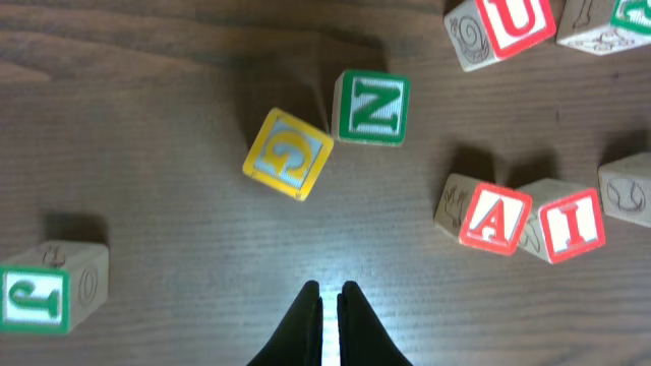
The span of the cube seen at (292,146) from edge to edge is 30 mm.
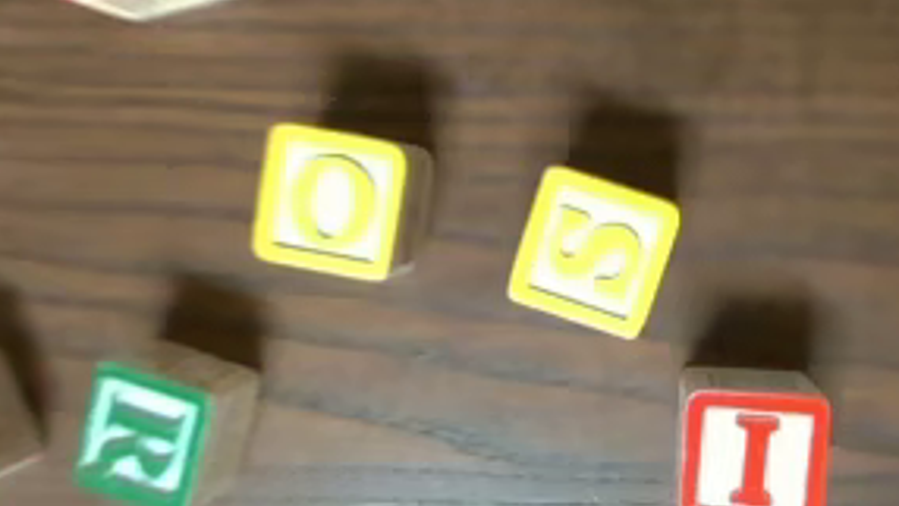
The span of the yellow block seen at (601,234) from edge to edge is 30 mm.
